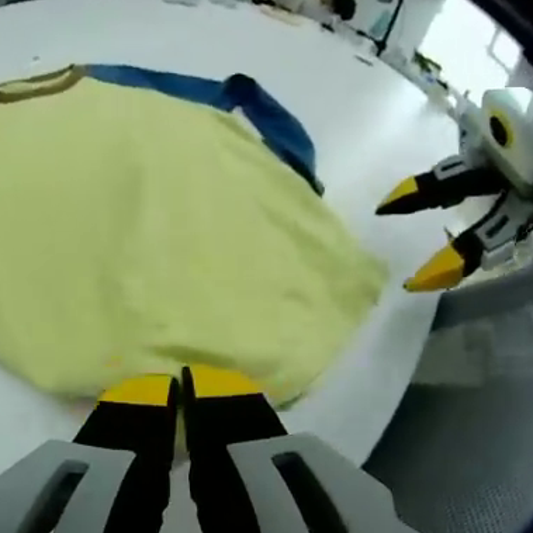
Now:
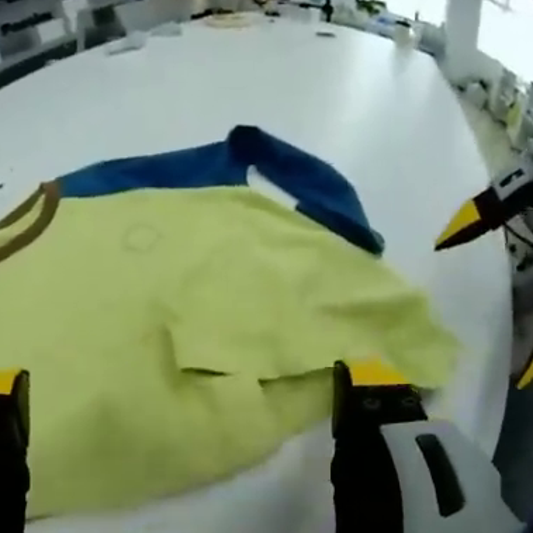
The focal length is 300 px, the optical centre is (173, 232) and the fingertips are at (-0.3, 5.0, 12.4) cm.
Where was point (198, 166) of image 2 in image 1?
[197, 90]
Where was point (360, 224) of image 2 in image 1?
[309, 167]
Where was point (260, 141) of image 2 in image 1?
[252, 89]
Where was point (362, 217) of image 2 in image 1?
[312, 164]
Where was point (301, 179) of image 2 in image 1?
[272, 122]
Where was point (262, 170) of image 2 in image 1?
[246, 111]
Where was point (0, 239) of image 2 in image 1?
[25, 87]
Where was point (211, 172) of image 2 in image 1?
[206, 97]
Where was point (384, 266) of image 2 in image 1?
[323, 204]
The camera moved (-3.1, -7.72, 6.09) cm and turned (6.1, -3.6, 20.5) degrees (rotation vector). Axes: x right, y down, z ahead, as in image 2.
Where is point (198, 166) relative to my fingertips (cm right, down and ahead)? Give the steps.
Same point in image 1: (197, 90)
Lens distortion: too large to triangulate
Depth by eye: about 29.9 cm
Right of the camera: about 2.6 cm
Down from the camera: about -6.7 cm
Offset = (right, down, depth) - fingertips = (2.6, -6.7, 29.9) - (-0.3, 5.0, 12.4) = (2.9, -11.7, 17.5) cm
If I closed now, would that point be between the fingertips? no
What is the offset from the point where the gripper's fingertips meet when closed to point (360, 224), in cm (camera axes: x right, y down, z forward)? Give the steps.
Same point in image 1: (309, 167)
Lens distortion: too large to triangulate
Depth by eye: about 22.3 cm
Right of the camera: about 16.2 cm
Down from the camera: about -0.7 cm
Offset = (right, down, depth) - fingertips = (16.2, -0.7, 22.3) - (-0.3, 5.0, 12.4) = (16.5, -5.7, 9.9) cm
If I closed now, would that point be between the fingertips? no
